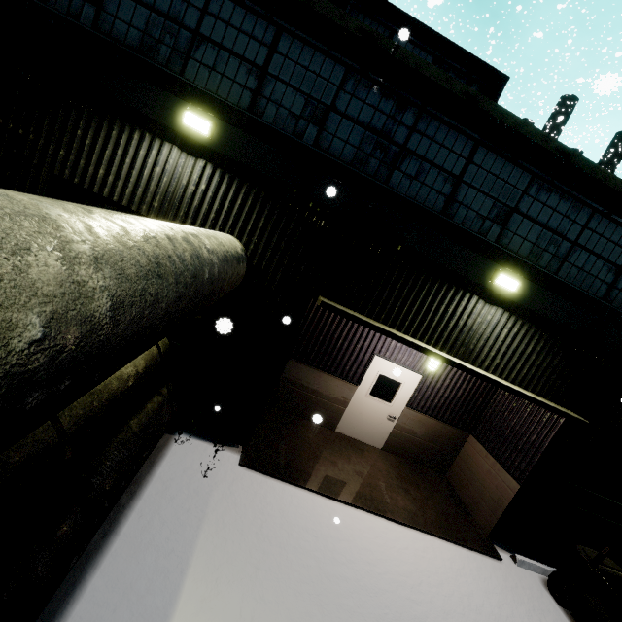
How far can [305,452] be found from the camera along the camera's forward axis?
720cm

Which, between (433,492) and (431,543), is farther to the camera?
(433,492)

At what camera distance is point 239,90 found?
5242 mm

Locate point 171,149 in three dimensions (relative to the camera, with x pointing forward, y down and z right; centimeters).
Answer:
(523, -272, -235)

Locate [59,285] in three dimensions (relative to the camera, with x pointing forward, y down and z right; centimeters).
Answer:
(111, -9, -90)

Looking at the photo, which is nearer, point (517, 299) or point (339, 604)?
point (339, 604)

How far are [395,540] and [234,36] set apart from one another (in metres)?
9.36

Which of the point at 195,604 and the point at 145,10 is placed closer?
the point at 195,604

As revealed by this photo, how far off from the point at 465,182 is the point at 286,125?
340cm

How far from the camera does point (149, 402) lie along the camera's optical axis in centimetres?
504

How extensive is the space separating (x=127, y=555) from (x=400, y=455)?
7.21 meters

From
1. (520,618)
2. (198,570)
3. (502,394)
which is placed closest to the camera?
(198,570)

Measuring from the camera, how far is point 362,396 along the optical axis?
8.57 m

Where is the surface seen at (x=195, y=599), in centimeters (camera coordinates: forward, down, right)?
(365, 338, -135)

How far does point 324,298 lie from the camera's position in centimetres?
571

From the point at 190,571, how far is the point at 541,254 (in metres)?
7.78

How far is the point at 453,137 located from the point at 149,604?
797 centimetres

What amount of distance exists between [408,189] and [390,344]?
4.06m

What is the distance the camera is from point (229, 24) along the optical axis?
16.5ft

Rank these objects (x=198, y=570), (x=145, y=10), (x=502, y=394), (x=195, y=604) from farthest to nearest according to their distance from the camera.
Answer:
(x=502, y=394)
(x=145, y=10)
(x=198, y=570)
(x=195, y=604)

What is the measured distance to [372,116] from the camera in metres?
5.43

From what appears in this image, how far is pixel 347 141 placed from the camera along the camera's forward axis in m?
5.50

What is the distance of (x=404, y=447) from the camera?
8938 millimetres
